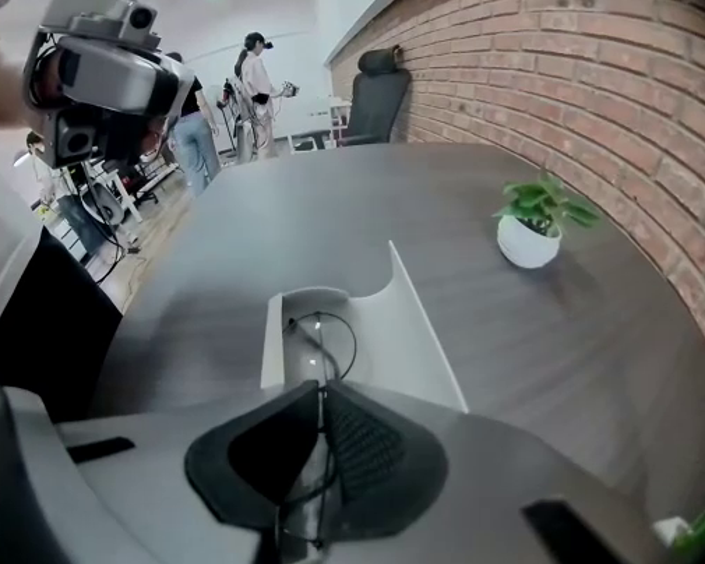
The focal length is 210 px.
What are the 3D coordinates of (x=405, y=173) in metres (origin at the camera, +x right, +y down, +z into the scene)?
(0.094, -0.183, 0.335)

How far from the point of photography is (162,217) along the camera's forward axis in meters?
1.80

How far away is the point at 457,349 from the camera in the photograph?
0.13m

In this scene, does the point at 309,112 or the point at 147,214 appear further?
the point at 147,214

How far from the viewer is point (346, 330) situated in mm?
146

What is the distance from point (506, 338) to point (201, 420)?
0.21 meters

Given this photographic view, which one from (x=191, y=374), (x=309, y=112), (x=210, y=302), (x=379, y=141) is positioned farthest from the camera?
(x=309, y=112)

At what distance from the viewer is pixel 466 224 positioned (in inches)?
9.12

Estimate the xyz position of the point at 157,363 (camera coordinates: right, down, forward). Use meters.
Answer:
(-0.151, 0.067, 0.118)

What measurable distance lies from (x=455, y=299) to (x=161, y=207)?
330.5 cm

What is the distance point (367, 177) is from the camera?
0.32 metres

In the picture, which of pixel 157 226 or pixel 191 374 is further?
pixel 157 226

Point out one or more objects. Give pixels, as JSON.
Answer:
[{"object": "thin black-wire glasses", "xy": [324, 332]}, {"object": "white glasses case", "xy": [352, 320]}, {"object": "grey table", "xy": [528, 348]}, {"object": "brick wall", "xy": [595, 83]}]

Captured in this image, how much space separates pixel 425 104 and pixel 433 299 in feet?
3.83

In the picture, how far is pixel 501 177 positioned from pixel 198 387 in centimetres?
53.3

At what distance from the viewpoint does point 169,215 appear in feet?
5.90

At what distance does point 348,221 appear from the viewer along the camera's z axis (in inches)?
9.29

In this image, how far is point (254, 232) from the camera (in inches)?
9.00
